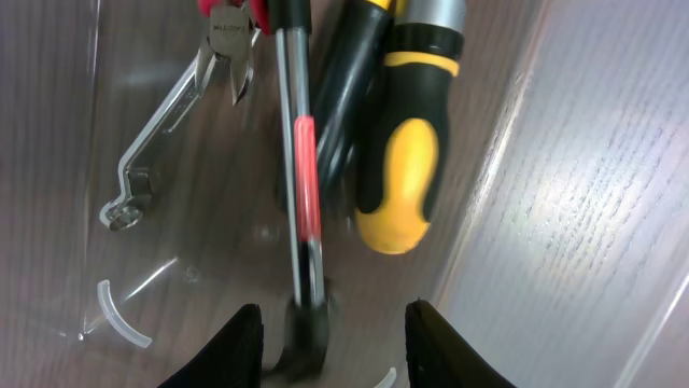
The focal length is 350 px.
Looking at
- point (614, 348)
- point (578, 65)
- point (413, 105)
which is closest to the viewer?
point (413, 105)

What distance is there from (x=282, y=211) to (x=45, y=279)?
0.13m

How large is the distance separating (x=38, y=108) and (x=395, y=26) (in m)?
0.16

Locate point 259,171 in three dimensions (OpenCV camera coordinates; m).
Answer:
(-0.036, -0.009, 0.147)

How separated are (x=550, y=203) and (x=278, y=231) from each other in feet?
0.37

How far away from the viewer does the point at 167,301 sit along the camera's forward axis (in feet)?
0.54

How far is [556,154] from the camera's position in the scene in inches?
5.27

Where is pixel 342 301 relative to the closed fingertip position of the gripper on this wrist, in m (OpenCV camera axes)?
(-0.001, 0.014, 0.062)

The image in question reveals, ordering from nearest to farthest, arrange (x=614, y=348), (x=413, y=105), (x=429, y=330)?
(x=429, y=330) < (x=413, y=105) < (x=614, y=348)

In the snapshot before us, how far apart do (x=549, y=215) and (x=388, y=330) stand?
0.277 ft

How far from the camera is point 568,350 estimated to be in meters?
0.15

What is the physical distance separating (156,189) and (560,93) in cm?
16.9

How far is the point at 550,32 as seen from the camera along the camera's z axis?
0.12m

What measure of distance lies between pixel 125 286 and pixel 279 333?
77 millimetres

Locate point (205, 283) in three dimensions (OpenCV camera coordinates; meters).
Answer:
(-0.066, 0.042, 0.162)

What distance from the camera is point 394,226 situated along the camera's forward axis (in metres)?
0.11

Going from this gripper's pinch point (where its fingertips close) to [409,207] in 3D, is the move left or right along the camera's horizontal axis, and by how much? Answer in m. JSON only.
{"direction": "right", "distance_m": 0.020}

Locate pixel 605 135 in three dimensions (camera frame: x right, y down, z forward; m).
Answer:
(0.097, -0.022, 0.130)

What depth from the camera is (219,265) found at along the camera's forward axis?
0.16 m

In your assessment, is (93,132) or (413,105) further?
(93,132)

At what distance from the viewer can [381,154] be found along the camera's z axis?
10.8 cm

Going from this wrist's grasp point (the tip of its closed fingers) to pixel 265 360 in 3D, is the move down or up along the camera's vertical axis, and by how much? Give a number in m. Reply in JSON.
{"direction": "down", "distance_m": 0.047}

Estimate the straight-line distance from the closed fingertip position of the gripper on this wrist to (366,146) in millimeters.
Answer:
53

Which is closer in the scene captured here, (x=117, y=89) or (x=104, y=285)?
(x=117, y=89)

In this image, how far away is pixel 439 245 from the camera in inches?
5.78

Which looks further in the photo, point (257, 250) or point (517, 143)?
point (257, 250)

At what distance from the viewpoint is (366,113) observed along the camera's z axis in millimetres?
114
